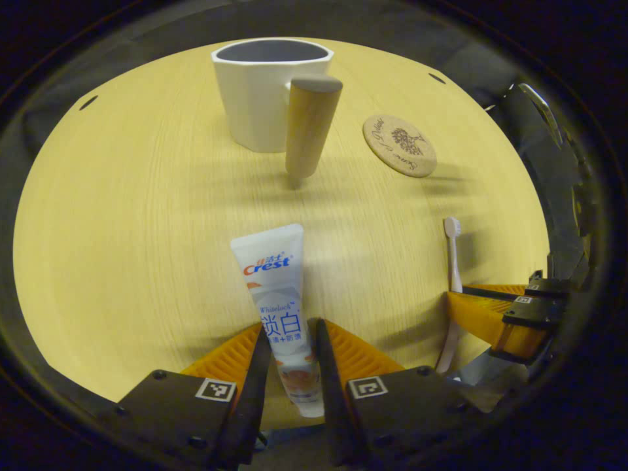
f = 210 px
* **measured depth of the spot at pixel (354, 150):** 19.4 centimeters
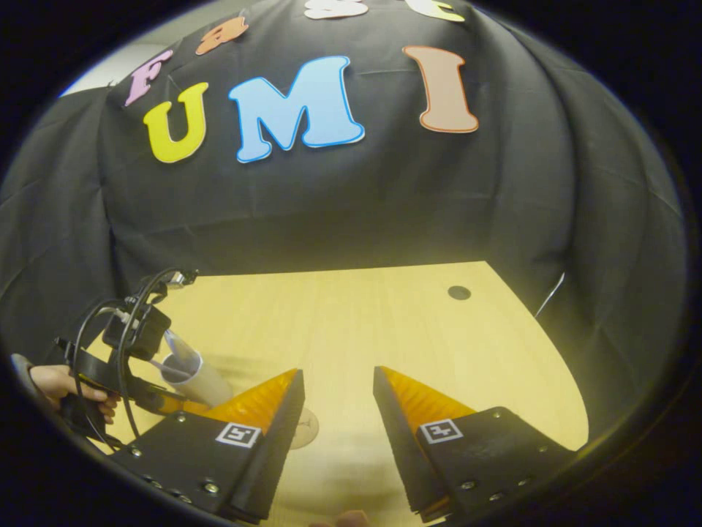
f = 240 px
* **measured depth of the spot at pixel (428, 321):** 39.8 centimeters
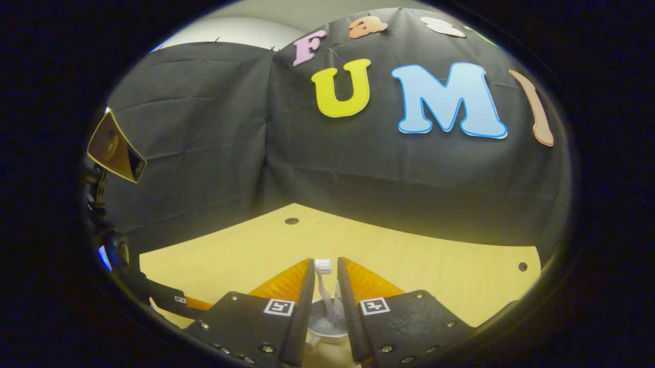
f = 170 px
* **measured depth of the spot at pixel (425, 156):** 41.3 centimeters
